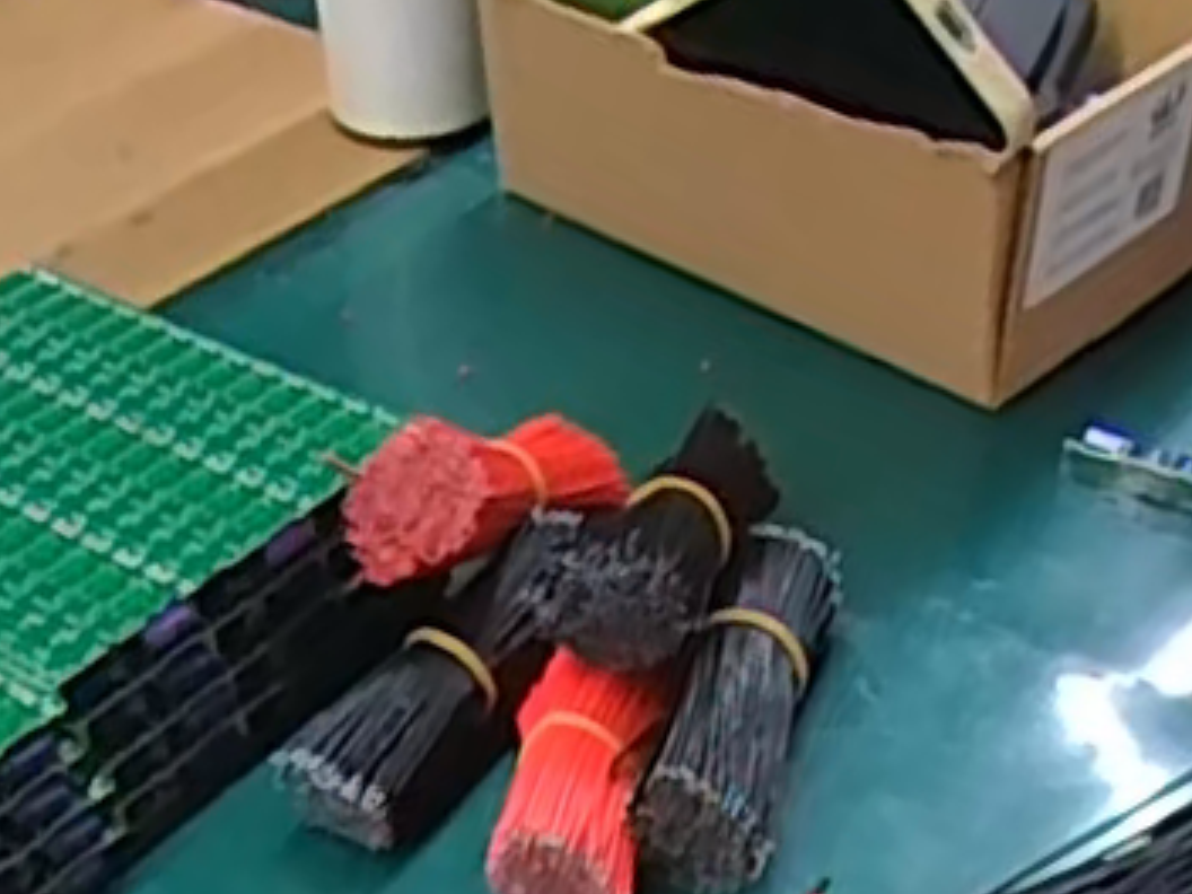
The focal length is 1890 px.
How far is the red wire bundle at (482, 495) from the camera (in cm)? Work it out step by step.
Edges: (345, 541), (603, 440)
Actual size ~ 7.1 cm
Size in pixels = sqrt((603 - 345)**2 + (541 - 440)**2) = 277 px
Distance from the camera = focal length * actual size / size in pixels = 1890 * 7.1 / 277 = 48.4 cm
